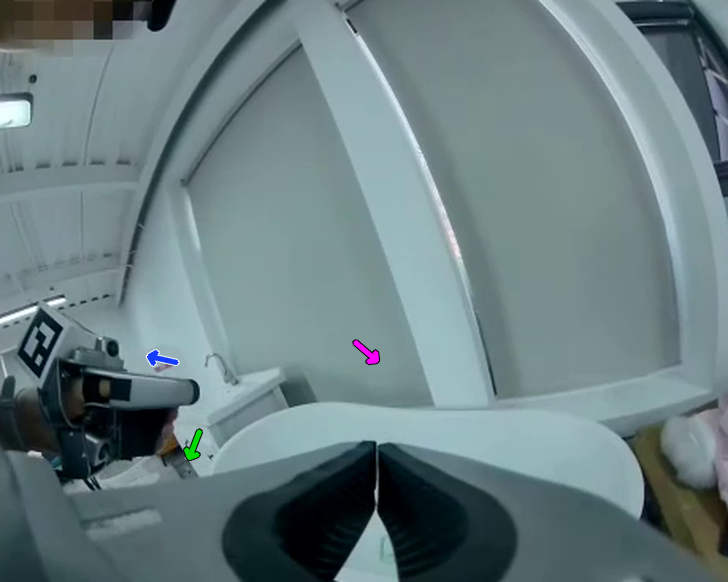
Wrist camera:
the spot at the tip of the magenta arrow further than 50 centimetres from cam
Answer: yes
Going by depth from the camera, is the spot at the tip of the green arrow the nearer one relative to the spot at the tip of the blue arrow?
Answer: yes
